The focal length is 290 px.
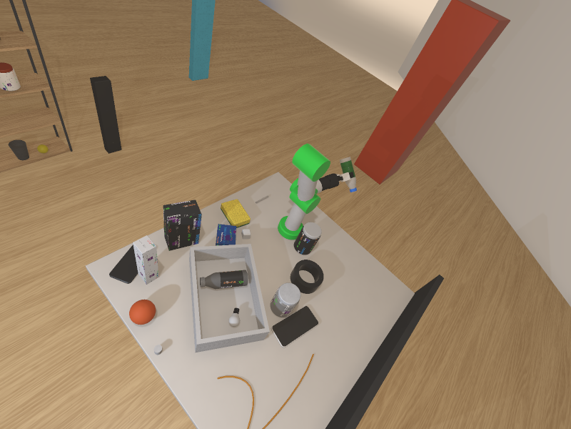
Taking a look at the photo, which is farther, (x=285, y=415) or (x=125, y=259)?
(x=125, y=259)

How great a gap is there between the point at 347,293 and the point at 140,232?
1323 mm

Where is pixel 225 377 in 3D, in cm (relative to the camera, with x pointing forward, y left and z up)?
(79.6, 16.4, -44.1)

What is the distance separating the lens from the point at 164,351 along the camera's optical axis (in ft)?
2.62

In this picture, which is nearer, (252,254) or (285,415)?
(285,415)

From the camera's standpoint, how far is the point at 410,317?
37.64 inches

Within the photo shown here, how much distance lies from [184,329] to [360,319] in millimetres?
584

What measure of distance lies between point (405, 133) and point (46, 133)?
2.71 m

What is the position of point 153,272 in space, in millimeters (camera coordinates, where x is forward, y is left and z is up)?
(876, 394, -172)

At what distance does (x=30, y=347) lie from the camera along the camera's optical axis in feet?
4.20

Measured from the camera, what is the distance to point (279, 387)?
0.82 meters

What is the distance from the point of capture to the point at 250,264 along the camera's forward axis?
98.0cm

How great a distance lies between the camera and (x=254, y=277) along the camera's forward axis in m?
0.93

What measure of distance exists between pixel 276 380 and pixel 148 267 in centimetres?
48.5

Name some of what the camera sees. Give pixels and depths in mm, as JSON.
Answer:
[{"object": "bulb", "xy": [234, 318], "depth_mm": 871}, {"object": "ball", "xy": [142, 312], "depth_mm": 785}, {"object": "sponge", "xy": [235, 213], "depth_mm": 1131}, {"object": "jar", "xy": [307, 238], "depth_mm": 1061}]

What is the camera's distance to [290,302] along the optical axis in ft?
2.89

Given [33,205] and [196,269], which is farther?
[33,205]

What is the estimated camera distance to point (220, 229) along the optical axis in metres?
1.07
